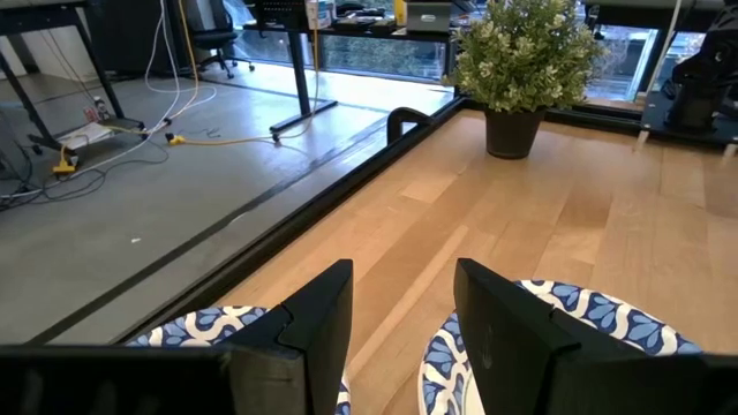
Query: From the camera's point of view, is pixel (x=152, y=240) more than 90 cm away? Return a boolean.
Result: true
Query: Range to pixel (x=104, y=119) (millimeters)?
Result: 2888 mm
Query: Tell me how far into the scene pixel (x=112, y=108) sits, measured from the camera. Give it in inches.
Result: 120.8 in
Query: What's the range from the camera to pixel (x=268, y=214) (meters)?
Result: 1.990 m
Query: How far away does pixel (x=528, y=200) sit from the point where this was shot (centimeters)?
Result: 46.9 cm
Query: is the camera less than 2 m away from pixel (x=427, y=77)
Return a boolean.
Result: false
